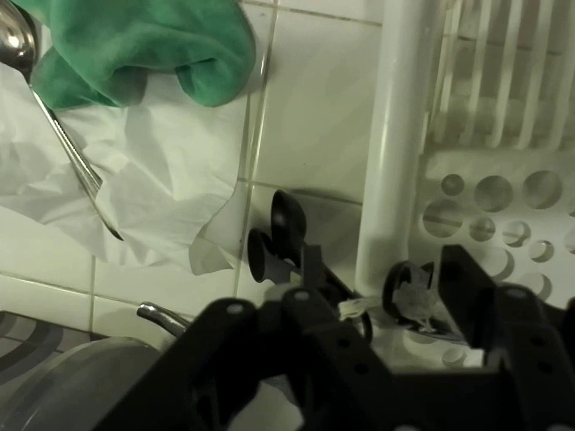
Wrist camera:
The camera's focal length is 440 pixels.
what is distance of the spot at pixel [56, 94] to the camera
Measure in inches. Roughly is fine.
It's roughly 11 in from the lens.
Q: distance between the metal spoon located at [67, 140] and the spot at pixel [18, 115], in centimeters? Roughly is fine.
approx 4 cm
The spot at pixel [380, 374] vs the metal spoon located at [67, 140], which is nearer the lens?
That's the spot at pixel [380, 374].
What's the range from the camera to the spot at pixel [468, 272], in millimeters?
Somewhere near 138 mm.
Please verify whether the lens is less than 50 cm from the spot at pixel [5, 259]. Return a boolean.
True
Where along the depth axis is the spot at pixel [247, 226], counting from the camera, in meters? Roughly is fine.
About 0.31 m.
